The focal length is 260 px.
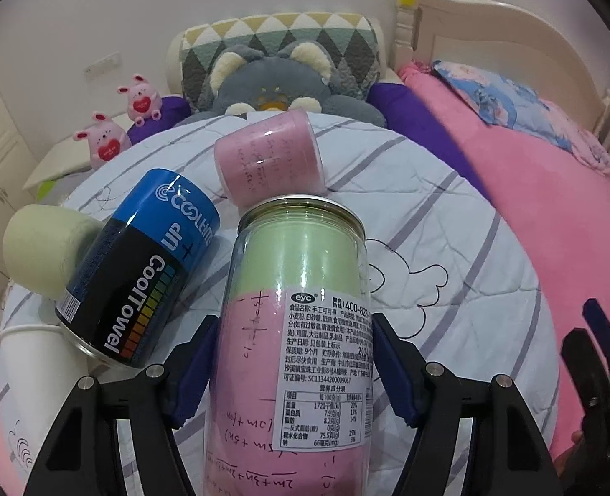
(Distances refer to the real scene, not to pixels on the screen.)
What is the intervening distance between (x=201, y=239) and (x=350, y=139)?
0.18 meters

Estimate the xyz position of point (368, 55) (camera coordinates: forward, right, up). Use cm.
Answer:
(64.8, 21.5, 62.4)

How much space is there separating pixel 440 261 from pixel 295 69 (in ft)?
2.22

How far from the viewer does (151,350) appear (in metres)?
0.12

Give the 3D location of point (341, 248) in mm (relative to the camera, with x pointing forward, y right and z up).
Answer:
(105, 15, 0)

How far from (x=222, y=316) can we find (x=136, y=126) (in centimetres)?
75.7

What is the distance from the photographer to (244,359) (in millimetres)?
78

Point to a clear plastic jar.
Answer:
[298,345]

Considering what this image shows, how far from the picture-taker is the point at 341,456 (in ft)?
0.20

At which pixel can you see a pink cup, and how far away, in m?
[268, 156], 0.157 m

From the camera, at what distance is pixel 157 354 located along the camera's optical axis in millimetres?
131

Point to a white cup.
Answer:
(34, 348)

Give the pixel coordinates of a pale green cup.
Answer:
(43, 251)

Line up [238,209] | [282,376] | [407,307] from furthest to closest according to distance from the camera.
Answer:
1. [238,209]
2. [407,307]
3. [282,376]

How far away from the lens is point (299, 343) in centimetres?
7.7

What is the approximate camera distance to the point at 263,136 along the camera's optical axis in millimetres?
156

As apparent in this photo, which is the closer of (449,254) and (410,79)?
(449,254)

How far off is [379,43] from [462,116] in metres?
0.36

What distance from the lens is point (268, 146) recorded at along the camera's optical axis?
0.16 m

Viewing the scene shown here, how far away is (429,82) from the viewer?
2.331 feet

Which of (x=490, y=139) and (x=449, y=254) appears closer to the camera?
(x=449, y=254)
